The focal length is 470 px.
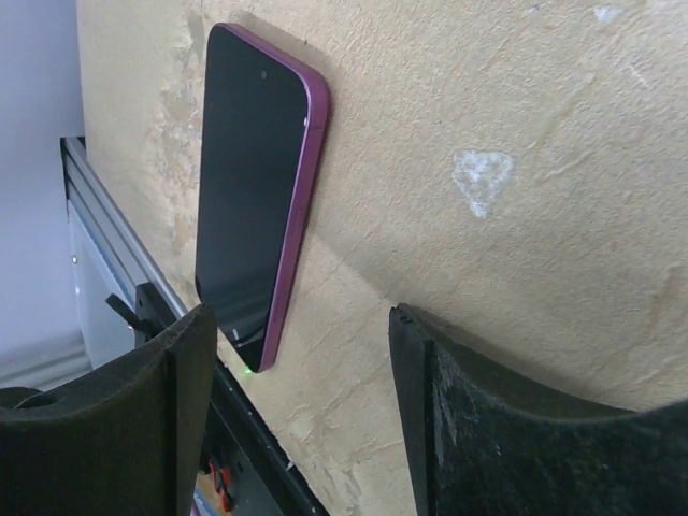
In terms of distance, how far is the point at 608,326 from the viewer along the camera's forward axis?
10.7cm

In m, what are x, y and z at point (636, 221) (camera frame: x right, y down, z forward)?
(0.059, -0.007, 0.099)

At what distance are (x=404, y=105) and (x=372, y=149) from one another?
0.058 feet

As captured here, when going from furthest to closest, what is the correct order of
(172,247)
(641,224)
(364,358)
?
(172,247), (364,358), (641,224)

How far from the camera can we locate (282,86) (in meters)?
0.15

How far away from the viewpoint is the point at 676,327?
98 mm

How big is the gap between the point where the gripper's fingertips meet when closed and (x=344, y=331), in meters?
0.03

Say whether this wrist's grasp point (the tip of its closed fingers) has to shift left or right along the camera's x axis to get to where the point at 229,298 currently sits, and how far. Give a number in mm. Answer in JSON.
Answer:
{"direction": "left", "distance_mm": 44}

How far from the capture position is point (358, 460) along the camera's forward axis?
19.2cm

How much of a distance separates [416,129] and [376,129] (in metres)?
0.01

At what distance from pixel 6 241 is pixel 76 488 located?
0.48 m

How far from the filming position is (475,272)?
130mm

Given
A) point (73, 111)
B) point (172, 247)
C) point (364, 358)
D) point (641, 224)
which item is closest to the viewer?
point (641, 224)

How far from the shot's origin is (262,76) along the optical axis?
0.530 ft

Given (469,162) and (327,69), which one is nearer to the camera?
(469,162)

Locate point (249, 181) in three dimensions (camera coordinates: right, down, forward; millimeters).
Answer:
(-38, -31, 185)

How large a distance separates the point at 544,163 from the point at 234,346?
0.17 meters

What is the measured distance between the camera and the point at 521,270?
0.392 feet

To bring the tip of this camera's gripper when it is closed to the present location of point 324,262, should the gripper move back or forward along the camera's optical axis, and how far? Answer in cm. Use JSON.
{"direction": "forward", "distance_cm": 2.9}

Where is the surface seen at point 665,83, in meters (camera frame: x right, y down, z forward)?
(0.059, -0.032, 0.090)

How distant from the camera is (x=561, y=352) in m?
0.12

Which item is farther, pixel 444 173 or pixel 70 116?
pixel 70 116

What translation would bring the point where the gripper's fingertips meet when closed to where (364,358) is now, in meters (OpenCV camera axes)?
(0.021, 0.019, 0.024)

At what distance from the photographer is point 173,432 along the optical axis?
0.315ft

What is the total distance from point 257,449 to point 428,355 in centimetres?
18.4

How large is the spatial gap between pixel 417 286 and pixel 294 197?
55mm

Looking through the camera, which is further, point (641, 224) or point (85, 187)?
point (85, 187)
